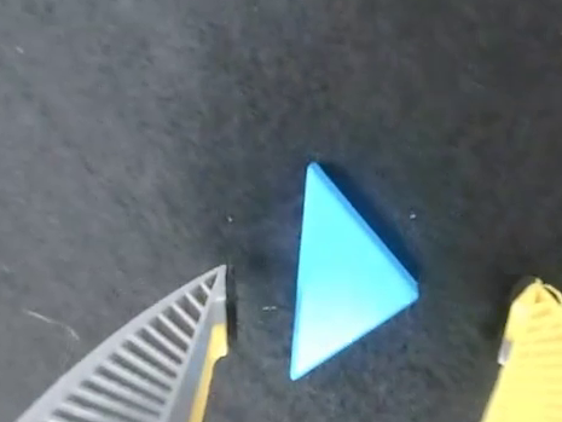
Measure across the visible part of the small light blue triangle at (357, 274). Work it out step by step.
True size: about 2.4 cm
Endpoints: (297, 270), (417, 279)
Size in the image = sqrt((417 - 297)^2 + (279 - 270)^2) = 120 px
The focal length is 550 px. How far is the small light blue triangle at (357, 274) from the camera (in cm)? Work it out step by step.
Depth = focal length * true size / size in the image = 550 * 2.4 / 120 = 11.0 cm
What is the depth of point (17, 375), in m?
0.144
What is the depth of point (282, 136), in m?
0.113
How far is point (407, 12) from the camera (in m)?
0.101
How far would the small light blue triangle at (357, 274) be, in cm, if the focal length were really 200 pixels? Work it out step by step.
Depth = focal length * true size / size in the image = 200 * 2.4 / 120 = 4.0 cm
